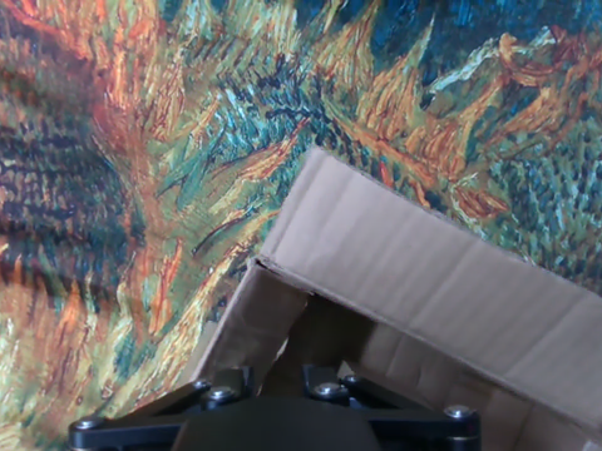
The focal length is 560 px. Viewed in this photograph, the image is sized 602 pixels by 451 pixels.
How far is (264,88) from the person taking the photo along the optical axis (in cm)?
38.6

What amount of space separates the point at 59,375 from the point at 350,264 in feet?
0.811

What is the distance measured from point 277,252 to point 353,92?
0.213 m

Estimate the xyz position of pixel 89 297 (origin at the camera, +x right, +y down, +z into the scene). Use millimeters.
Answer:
(-137, 47, 364)

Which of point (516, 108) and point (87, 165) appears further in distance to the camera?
point (516, 108)

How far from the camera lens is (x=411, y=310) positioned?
0.211 m

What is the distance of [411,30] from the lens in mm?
396

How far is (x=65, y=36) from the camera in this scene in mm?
375

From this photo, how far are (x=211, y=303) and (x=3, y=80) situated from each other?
200mm

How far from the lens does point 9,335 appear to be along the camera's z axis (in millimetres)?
361

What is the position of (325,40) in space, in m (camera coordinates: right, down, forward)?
(0.017, -0.128, 0.391)

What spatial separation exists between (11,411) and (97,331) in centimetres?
7.2

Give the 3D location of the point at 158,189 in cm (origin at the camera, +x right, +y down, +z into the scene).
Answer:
(-9.5, -2.4, 37.5)

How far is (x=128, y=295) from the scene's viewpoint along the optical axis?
0.365 metres

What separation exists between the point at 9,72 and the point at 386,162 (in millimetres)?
258

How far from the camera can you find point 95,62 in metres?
0.375

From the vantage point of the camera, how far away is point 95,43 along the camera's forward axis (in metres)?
0.376

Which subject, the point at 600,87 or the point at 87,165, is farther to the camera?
the point at 600,87

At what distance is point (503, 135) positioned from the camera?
0.395 m

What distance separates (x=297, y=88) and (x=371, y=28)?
0.220 ft
